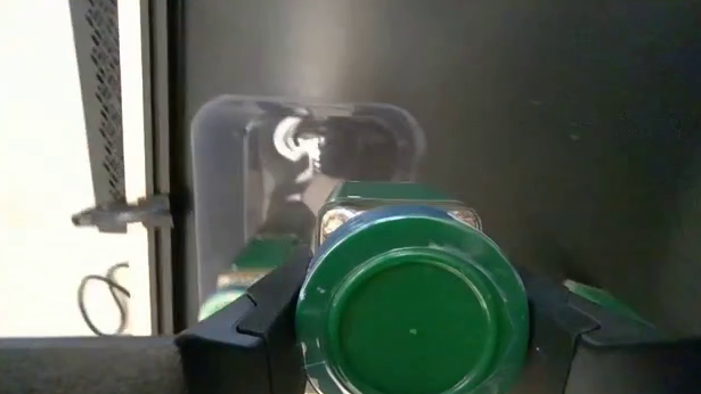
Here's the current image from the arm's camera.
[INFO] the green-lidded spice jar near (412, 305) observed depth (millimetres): 64
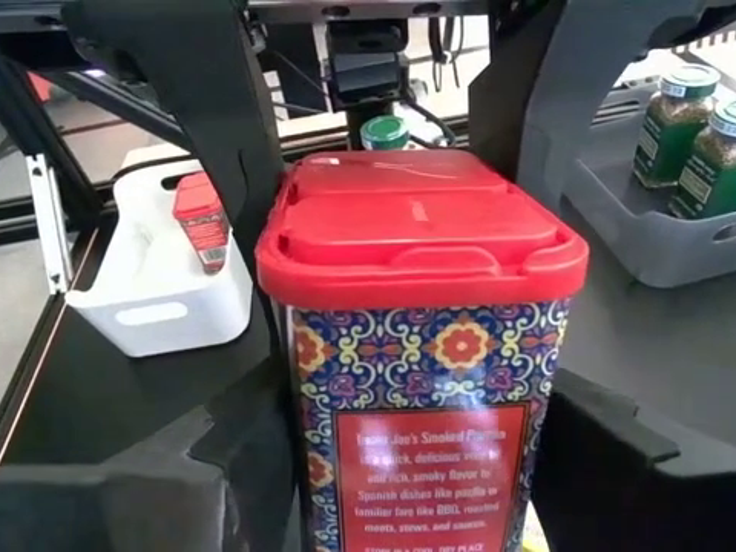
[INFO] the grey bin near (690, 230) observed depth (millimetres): 383
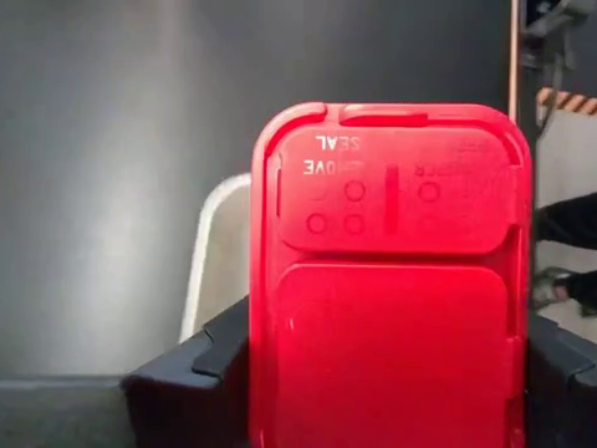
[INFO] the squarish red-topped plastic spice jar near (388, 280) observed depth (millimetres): 63
